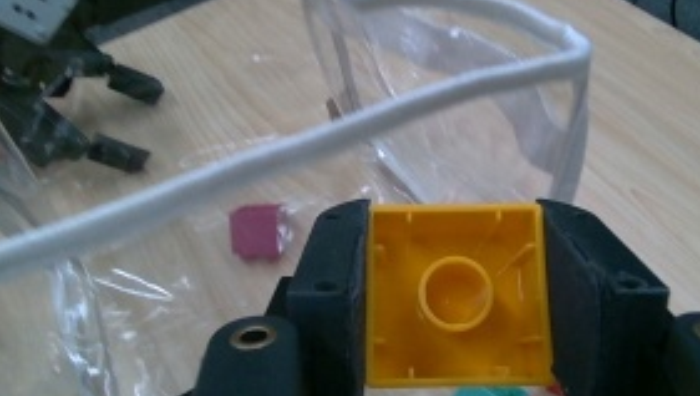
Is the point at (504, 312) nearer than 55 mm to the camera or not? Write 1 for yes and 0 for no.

0

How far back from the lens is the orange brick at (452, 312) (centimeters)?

9.8 cm

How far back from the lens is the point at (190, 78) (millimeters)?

497 mm

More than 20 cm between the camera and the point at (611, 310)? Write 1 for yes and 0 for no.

0

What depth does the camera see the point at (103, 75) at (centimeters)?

46.2 cm

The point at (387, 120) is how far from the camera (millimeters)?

156 mm

